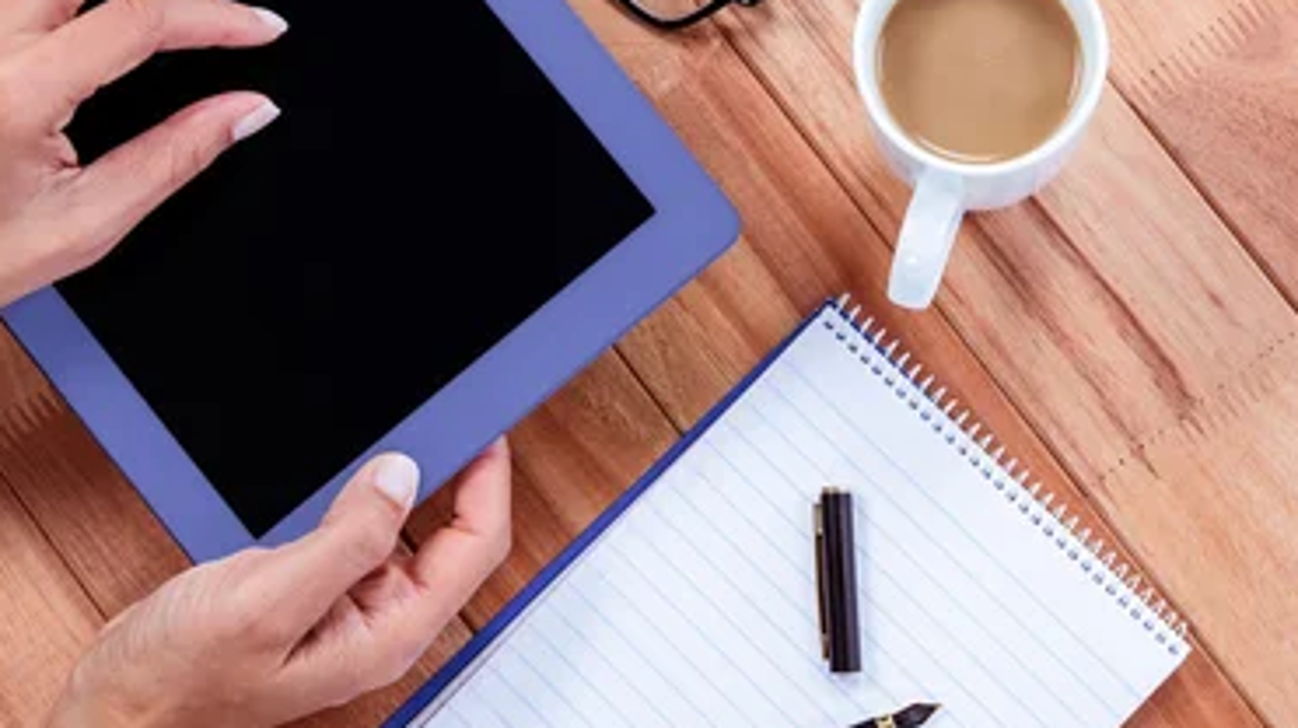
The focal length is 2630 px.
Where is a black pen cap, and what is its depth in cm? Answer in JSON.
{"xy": [837, 582], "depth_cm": 81.7}
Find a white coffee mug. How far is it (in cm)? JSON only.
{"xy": [970, 176], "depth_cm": 74.2}
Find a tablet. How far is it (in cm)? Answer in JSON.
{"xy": [369, 155], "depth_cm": 76.2}
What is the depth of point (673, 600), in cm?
82.9
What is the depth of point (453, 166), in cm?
76.0
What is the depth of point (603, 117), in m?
0.76
